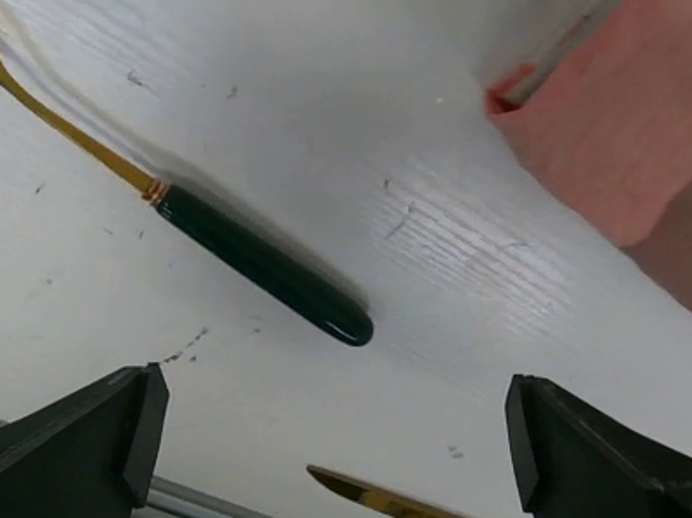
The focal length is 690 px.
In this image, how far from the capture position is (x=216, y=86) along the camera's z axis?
0.192 meters

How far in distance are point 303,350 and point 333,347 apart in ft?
0.036

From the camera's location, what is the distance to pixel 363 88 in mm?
192

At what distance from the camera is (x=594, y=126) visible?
187mm

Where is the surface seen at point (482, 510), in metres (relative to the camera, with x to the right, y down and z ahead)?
(0.063, 0.116, 0.309)

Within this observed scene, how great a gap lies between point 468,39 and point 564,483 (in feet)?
0.391

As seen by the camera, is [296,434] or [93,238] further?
[296,434]

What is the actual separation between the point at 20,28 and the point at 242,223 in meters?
0.079

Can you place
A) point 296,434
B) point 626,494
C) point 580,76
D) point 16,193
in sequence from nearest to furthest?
point 626,494 < point 580,76 < point 16,193 < point 296,434

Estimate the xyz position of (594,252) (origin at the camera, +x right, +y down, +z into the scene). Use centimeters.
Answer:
(8.1, -0.2, 22.4)

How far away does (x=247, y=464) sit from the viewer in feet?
0.950

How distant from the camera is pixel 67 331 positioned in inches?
9.65

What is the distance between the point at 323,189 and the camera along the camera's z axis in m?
0.211

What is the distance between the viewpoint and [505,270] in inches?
8.97

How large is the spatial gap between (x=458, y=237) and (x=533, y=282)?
33mm

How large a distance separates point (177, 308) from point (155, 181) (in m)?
0.055

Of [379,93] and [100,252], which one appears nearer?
[379,93]

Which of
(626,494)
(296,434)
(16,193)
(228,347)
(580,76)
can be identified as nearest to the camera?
(626,494)

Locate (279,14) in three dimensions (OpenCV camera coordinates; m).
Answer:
(-0.017, -0.062, 0.181)

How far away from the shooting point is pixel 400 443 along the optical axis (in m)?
0.281

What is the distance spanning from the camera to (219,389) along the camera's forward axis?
0.859 feet

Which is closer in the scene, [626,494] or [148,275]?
[626,494]
